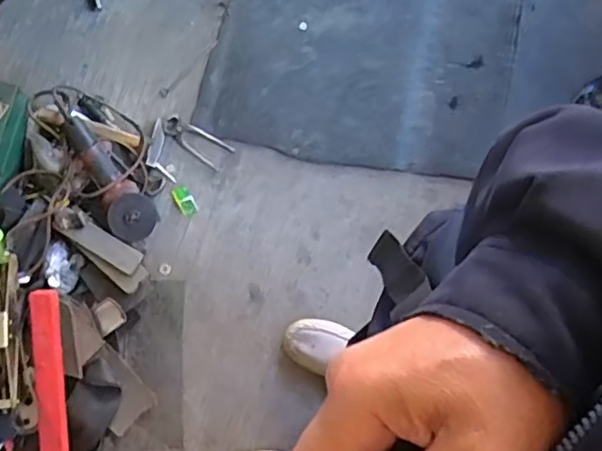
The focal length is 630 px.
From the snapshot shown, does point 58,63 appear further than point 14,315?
Yes

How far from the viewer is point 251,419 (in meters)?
1.248

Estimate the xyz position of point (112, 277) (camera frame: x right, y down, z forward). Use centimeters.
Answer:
(-36.5, 10.2, 120.1)

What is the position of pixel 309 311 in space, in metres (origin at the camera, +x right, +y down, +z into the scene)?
(0.013, 0.173, 1.306)

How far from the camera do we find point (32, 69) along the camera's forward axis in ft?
3.990

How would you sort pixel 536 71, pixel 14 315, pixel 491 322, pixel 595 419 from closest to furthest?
pixel 595 419
pixel 491 322
pixel 14 315
pixel 536 71

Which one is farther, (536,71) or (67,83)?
(536,71)

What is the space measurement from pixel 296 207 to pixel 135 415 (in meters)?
0.518

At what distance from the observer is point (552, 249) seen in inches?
10.64

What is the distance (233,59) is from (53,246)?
529mm

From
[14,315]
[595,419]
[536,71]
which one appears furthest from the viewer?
[536,71]

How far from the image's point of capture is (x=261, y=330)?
1279 millimetres

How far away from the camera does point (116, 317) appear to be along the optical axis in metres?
1.214

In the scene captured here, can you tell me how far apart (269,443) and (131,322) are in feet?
1.154

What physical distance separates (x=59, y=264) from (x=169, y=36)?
0.524m

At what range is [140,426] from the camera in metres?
1.204

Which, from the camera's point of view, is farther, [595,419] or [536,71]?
[536,71]

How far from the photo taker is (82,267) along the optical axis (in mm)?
1200

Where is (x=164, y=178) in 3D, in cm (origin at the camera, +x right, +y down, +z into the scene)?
(-28.0, -9.6, 127.7)

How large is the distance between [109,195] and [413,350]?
40.55 inches

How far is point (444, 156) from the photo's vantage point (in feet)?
4.463

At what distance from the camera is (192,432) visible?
122.9 cm

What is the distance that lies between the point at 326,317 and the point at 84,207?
0.535 meters
